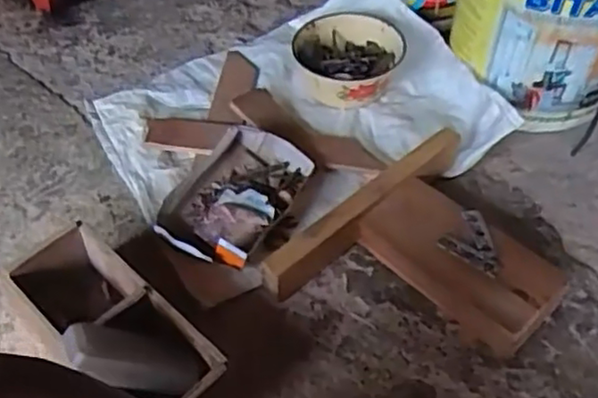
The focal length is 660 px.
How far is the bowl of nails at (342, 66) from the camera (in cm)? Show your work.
Opposite edges: (291, 49), (406, 49)
Actual size ≈ 19.7 cm
Size in the image = 406 - 291 = 115 px
Distance = focal length × actual size / size in the image = 660 × 19.7 / 115 = 113.1 cm
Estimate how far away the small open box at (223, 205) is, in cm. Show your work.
Opposite edges: (286, 140), (186, 254)
Actual size ≈ 22.1 cm
Size in the image = √((286 - 186)² + (254 - 140)²) = 152 px
Distance = focal length × actual size / size in the image = 660 × 22.1 / 152 = 96.0 cm
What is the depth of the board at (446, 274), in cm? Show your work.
Opposite edges: (387, 195), (539, 325)
Actual size ≈ 26.5 cm
Size in the image = √((539 - 387)² + (325 - 195)²) = 200 px
Distance = focal length × actual size / size in the image = 660 × 26.5 / 200 = 87.5 cm
